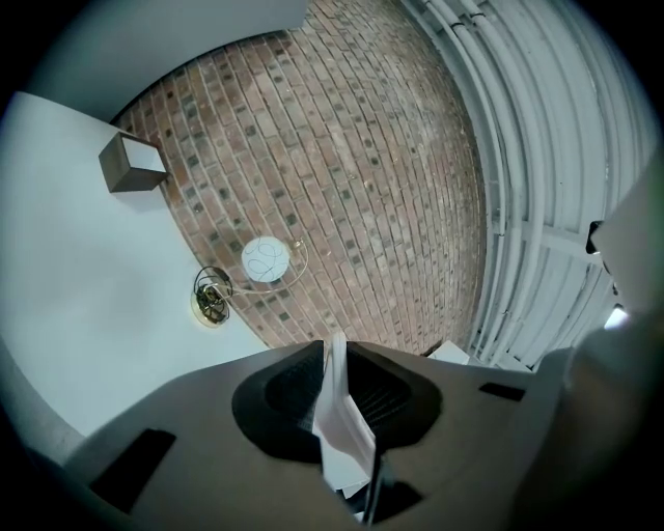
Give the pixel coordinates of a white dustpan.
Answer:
[338, 416]

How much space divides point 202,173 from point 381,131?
730mm

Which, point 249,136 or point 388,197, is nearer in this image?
point 249,136

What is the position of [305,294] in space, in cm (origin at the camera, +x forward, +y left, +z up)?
(68.2, 11.8, -12.9)

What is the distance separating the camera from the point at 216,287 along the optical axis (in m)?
0.548

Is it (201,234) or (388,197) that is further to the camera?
(388,197)

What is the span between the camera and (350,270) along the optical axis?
0.709 metres

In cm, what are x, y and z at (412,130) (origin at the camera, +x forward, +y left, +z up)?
(57.1, -39.1, 66.0)

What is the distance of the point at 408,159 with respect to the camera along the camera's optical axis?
2.021ft

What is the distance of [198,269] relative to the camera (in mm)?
479

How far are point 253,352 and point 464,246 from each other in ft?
4.699

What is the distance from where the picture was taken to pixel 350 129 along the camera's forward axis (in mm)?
509

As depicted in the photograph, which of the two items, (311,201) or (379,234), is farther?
(379,234)

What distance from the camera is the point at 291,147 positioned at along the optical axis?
47.9 cm

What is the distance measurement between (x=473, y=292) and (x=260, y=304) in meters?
1.788

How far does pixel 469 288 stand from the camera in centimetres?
114.8

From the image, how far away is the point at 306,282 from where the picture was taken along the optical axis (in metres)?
0.666

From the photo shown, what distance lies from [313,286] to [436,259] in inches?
29.99
